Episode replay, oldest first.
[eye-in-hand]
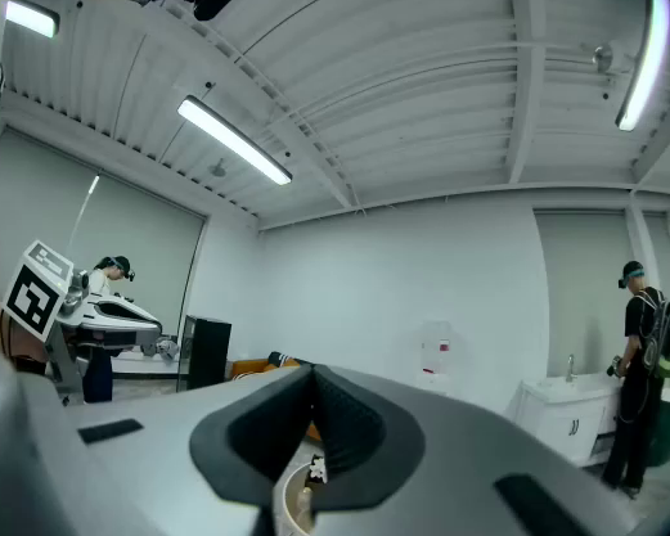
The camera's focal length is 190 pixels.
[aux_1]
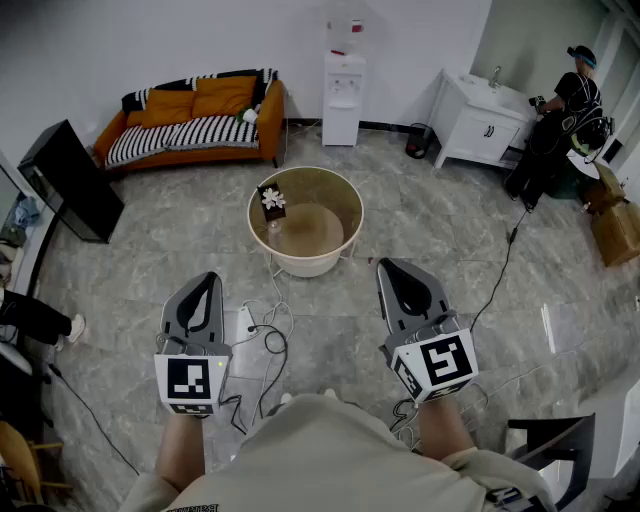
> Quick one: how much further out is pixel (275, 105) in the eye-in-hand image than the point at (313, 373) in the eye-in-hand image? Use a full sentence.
The difference in camera distance, pixel (275, 105) in the eye-in-hand image minus the point at (313, 373) in the eye-in-hand image, is 4.2 feet.
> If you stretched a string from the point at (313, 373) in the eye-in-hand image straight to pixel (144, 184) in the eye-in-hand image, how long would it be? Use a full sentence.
As the crow flies, the point at (313, 373) in the eye-in-hand image to pixel (144, 184) in the eye-in-hand image is 11.4 feet.
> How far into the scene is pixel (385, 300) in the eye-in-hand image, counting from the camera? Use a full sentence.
Looking through the camera, pixel (385, 300) in the eye-in-hand image is about 7.3 feet away.
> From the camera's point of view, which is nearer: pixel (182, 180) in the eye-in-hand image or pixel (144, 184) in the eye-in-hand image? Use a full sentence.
Comparing how far pixel (182, 180) in the eye-in-hand image and pixel (144, 184) in the eye-in-hand image are from the camera, the nearer is pixel (144, 184) in the eye-in-hand image.
